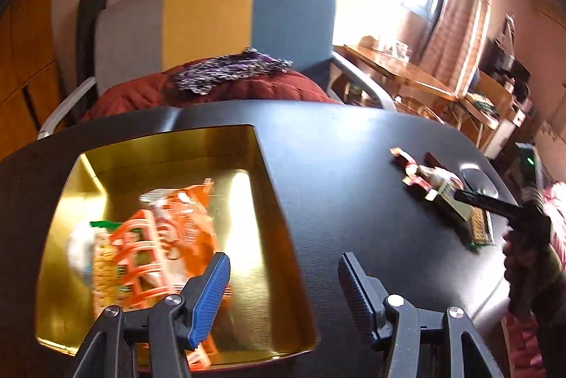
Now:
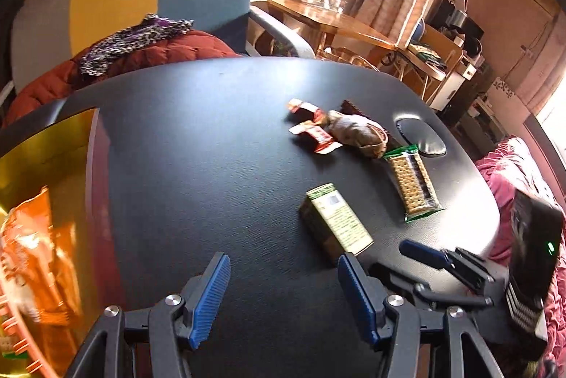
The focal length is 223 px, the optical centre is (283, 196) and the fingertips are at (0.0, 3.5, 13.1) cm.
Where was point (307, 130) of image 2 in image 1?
[415, 181]
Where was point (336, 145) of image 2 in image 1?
[434, 192]
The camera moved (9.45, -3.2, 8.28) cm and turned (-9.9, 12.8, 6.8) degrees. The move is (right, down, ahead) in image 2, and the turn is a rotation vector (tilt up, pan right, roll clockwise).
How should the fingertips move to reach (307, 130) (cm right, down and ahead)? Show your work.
In image 1: (415, 181)
Lens distortion: too large to triangulate
Estimated depth: about 27.4 cm
Right of the camera: about 3.0 cm
Down from the camera: about -8.4 cm
From the fingertips = (right, down, depth) - fingertips = (3.0, -8.4, 27.4) - (0.0, 3.5, 13.1) = (3.0, -11.9, 14.3) cm
Is that point where the fingertips would close? no
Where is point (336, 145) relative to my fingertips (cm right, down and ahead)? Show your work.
In image 1: (434, 192)
Lens distortion: too large to triangulate
Estimated depth: about 27.6 cm
Right of the camera: about 6.8 cm
Down from the camera: about -6.7 cm
From the fingertips = (right, down, depth) - fingertips = (6.8, -6.7, 27.6) - (0.0, 3.5, 13.1) = (6.8, -10.2, 14.5) cm
Is that point where the fingertips would close? no
